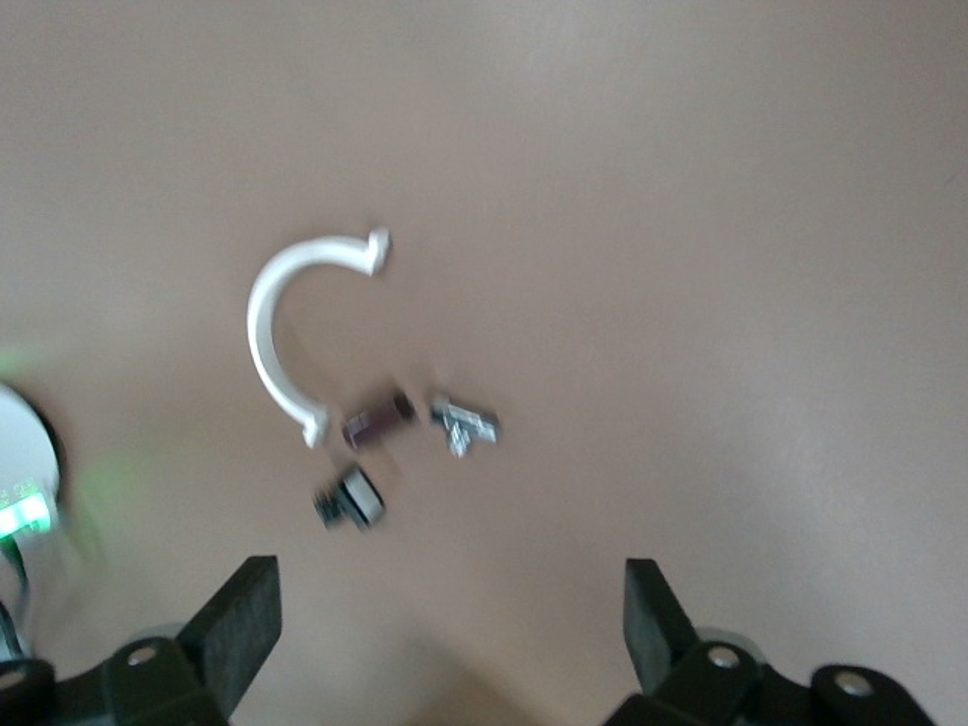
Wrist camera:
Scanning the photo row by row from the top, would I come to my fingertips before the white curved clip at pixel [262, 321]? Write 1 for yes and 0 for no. 0
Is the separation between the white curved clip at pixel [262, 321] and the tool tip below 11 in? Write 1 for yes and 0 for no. 0
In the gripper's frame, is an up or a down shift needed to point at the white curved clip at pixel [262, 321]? up
